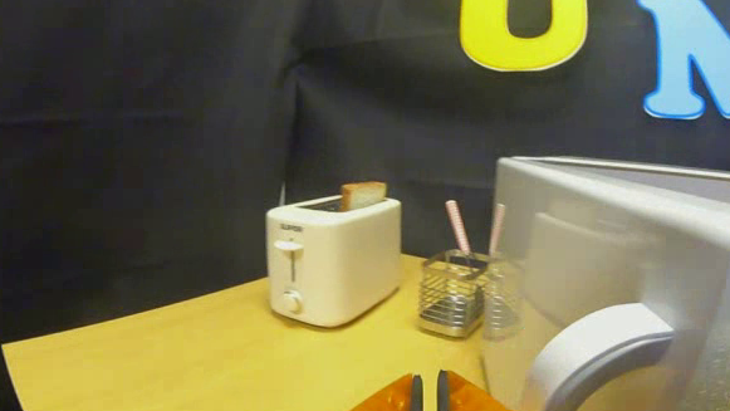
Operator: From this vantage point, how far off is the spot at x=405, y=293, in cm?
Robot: 61.2 centimetres
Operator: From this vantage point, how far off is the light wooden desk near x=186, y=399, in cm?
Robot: 33.4 centimetres
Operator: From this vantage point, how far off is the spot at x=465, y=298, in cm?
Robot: 46.1 centimetres
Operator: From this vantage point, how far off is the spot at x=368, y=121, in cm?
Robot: 88.5 centimetres
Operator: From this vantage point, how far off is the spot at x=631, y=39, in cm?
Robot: 54.7 centimetres
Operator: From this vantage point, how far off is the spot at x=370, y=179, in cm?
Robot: 89.6 centimetres
